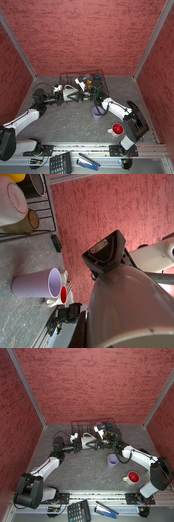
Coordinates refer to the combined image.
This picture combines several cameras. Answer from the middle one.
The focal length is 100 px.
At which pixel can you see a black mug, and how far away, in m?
(35, 184), 0.273 m

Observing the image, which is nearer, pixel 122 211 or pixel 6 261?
pixel 6 261

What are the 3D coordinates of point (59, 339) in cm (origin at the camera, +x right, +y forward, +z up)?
(-15.3, 55.0, -40.6)

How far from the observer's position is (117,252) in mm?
104

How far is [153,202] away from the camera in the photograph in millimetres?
669

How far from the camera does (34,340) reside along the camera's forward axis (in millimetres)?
374

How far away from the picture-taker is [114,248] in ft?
0.38

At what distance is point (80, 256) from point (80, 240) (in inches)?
4.83

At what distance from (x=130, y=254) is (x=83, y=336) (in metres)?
0.14

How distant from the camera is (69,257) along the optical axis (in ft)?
2.65

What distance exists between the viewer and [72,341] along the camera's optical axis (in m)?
0.06

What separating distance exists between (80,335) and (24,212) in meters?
0.22

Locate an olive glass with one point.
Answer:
[22,223]

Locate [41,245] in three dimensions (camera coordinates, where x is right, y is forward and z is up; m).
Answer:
(-0.222, 0.487, 0.070)

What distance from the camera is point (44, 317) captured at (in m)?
0.45

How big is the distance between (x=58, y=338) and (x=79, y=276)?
1.355 feet

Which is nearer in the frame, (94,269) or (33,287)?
(94,269)

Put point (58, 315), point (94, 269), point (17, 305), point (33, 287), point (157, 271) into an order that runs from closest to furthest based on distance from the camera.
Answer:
point (94, 269) → point (157, 271) → point (33, 287) → point (17, 305) → point (58, 315)

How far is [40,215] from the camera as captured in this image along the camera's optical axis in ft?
1.65
